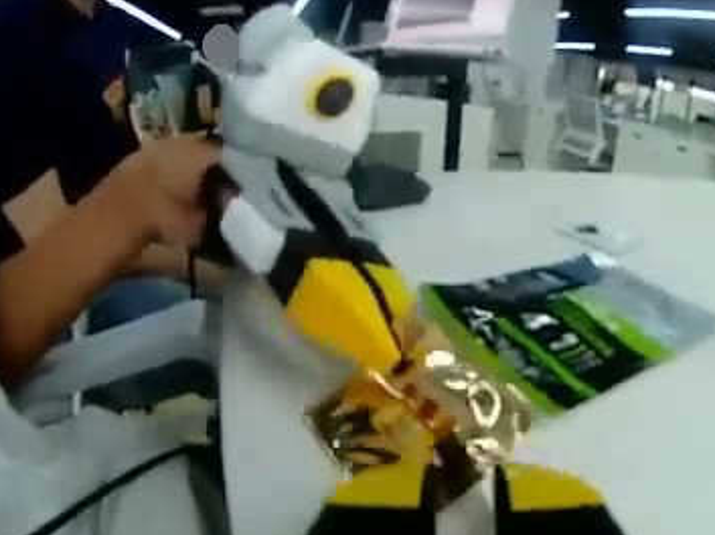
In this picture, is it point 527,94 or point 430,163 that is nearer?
point 430,163

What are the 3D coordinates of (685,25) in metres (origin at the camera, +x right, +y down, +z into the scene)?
(3.744, -3.108, 3.418)

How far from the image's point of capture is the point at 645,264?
0.909ft

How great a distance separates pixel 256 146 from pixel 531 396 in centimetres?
17.2

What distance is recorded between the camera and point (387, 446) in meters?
0.13

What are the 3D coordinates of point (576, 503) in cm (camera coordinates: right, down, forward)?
(4.4, 5.2, 7.3)

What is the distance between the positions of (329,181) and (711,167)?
271.4 cm

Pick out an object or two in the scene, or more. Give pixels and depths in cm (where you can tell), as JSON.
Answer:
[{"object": "seated person", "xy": [41, 165]}, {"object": "crumpled gold foil sachet", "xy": [410, 400], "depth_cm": 13.7}]

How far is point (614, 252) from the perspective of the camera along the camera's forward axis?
0.30 m

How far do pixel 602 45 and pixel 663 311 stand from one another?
567.8 cm

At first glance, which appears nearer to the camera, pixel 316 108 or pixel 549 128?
pixel 316 108

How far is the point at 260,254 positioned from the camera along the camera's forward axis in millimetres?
169

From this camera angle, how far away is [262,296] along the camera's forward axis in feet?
0.82

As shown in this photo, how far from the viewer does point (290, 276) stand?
0.539 ft

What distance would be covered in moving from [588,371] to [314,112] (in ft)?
0.59

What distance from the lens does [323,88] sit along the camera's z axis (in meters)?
0.20

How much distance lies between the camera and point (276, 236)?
167 mm

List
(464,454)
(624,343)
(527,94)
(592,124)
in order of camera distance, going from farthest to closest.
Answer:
(527,94) → (592,124) → (624,343) → (464,454)
